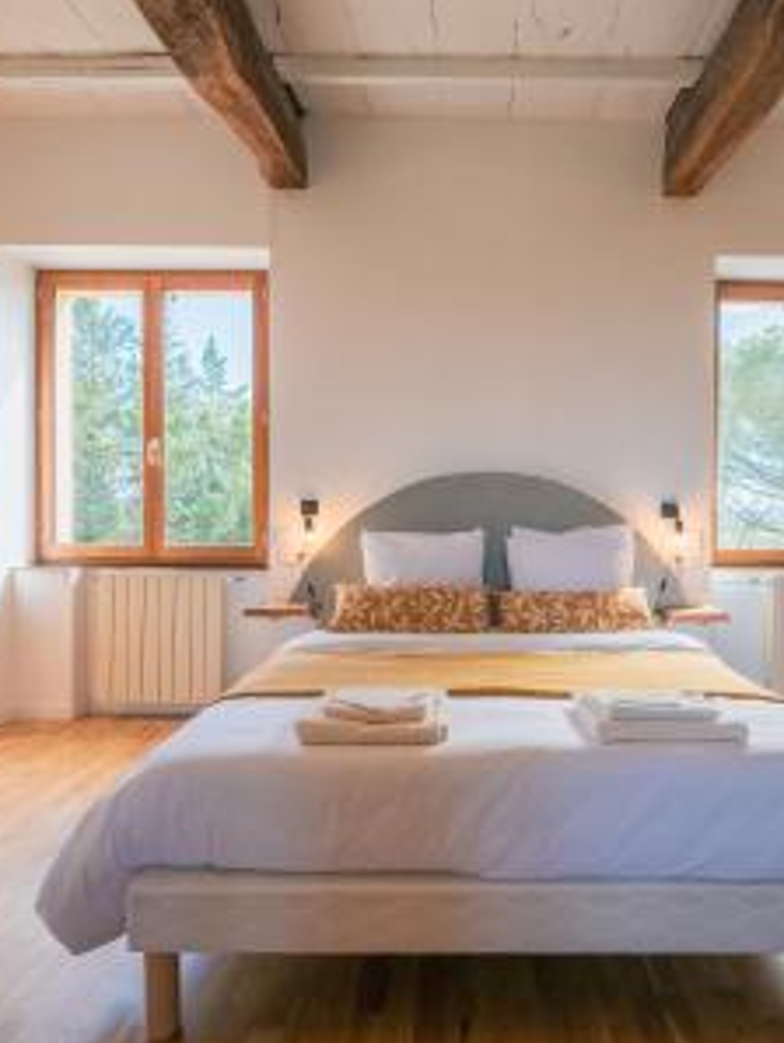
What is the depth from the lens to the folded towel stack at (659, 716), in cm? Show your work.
Edges: (573, 720), (742, 721)
Actual span across the line of sight ~ 37.7 cm
Span in the image = sqrt((742 - 573)**2 + (721 - 720)**2) = 169 px
Focal length ~ 970 px
Depth = focal length * actual span / span in the image = 970 * 37.7 / 169 = 216.4 cm
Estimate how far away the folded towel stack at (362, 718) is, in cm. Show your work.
Edges: (296, 722), (447, 722)
Actual span across the line of sight ~ 34.2 cm
Span in the image = 447 - 296 = 151 px
Depth = focal length * actual span / span in the image = 970 * 34.2 / 151 = 219.7 cm
